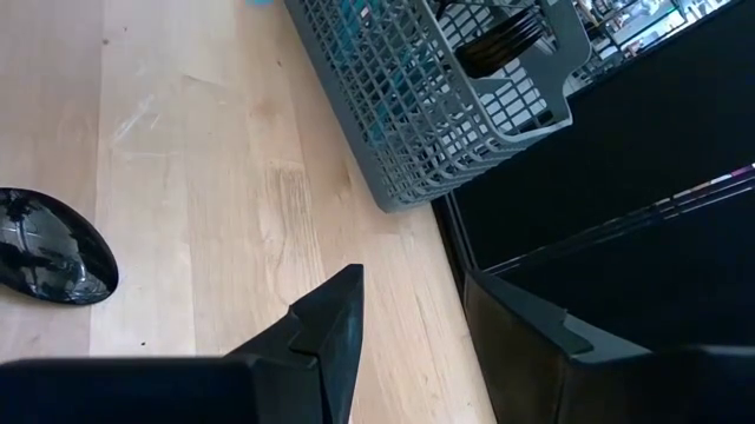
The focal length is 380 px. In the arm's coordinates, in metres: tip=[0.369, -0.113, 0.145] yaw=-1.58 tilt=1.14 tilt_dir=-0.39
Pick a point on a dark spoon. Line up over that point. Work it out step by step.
Dark spoon: pixel (59, 266)
Where the gripper would land: (219, 381)
Gap right in the picture ≈ -0.087 m
Gap up in the picture ≈ 0.032 m
Picture right, in the arm's axes = (cos(yaw), sin(yaw)) = (cos(-1.58), sin(-1.58)) = (-0.009, -1.000)
Picture up, in the arm's axes = (-sin(yaw), cos(yaw)) = (1.000, -0.009)
Move = gap right × picture right + gap up × picture up = -0.087 × (-0.009, -1.000) + 0.032 × (1.000, -0.009) = (0.033, 0.087) m
Target = tip + move = (0.369, -0.113) + (0.033, 0.087) = (0.402, -0.026) m
Distance to move = √(0.033² + 0.087²) = 0.093 m
Lined up before moving (within 0.02 m)? 0.093 ≥ 0.02, so no
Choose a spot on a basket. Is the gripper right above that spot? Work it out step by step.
Basket: pixel (437, 123)
Where the gripper would land: (219, 381)
Gap right in the picture ≈ 0.092 m
Gap up in the picture ≈ 0.191 m
Picture right, in the arm's axes = (cos(yaw), sin(yaw)) = (cos(-1.58), sin(-1.58)) = (-0.009, -1.000)
Picture up, in the arm's axes = (-sin(yaw), cos(yaw)) = (1.000, -0.009)
Move = gap right × picture right + gap up × picture up = 0.092 × (-0.009, -1.000) + 0.191 × (1.000, -0.009) = (0.190, -0.094) m
Target = tip + move = (0.369, -0.113) + (0.190, -0.094) = (0.559, -0.207) m
Distance to move = √(0.190² + (-0.094)²) = 0.212 m
Lined up (within 0.02 m)? 0.212 ≥ 0.02, so no
